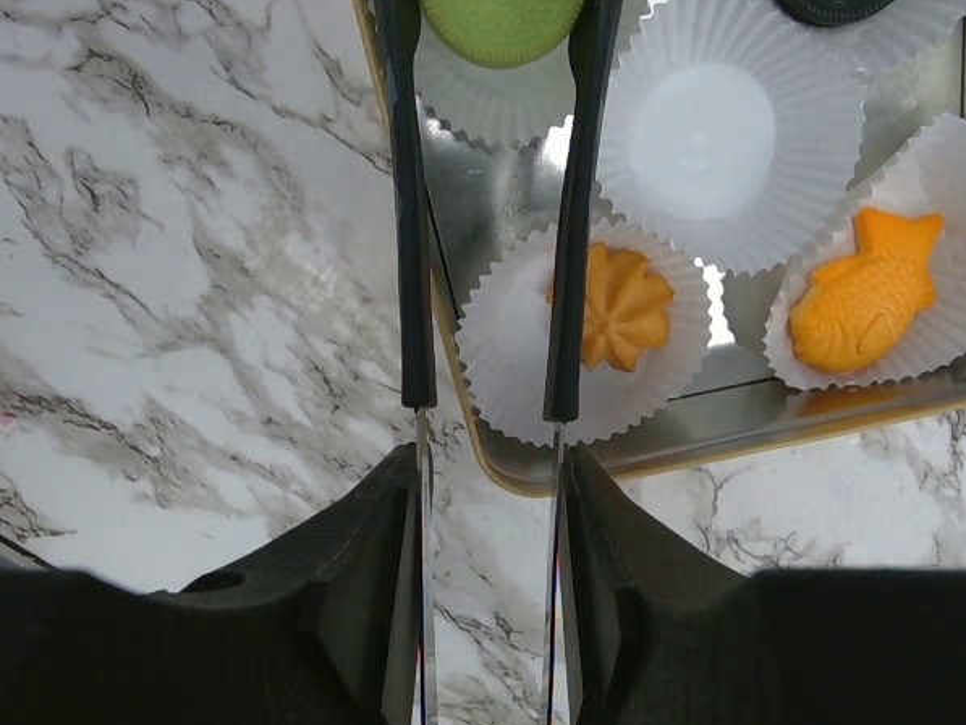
If the orange fish is dragged toward the green cookie seen at <502, 8>, which side of the orange fish leads, left or right?
A: left B: right
A
If you number the objects in this photo along a horizontal line so that the orange flower cookie seen at <614, 303> gets a smaller number than the orange fish, do you start counting from the right or left?
A: left B: right
A
If a sonar at the camera pinged, whose echo would come back first, the orange fish or the green cookie seen at <502, 8>?
A: the green cookie B: the orange fish
A
Does reaching the orange fish with the camera take a longer move than reaching the green cookie seen at <502, 8>?
A: yes B: no
A
